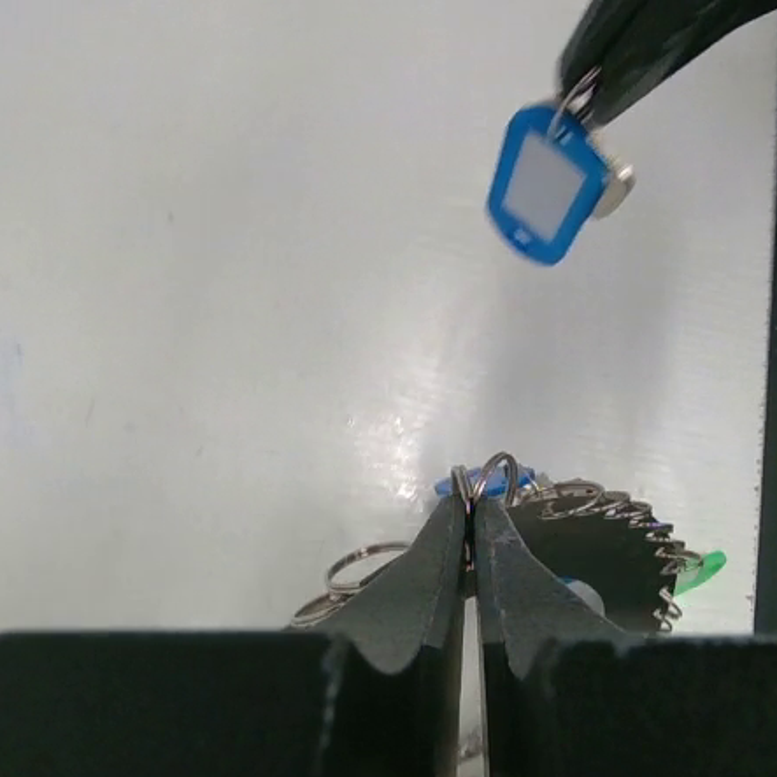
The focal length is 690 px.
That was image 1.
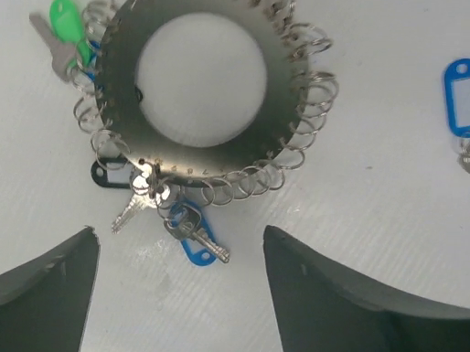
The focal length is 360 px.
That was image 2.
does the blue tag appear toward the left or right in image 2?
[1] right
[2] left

1

